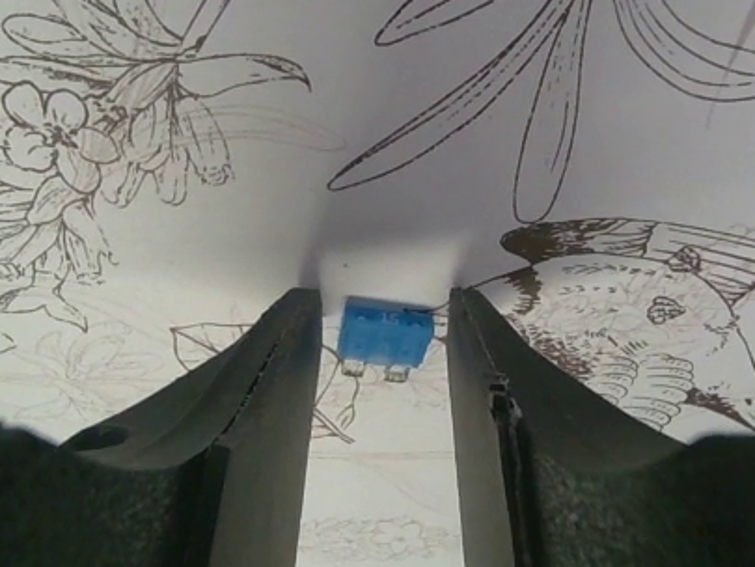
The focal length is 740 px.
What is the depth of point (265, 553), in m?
0.084
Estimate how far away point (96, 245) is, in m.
0.143
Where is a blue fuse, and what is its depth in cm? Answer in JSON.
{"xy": [383, 334], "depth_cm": 15.3}
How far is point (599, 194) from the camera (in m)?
0.139
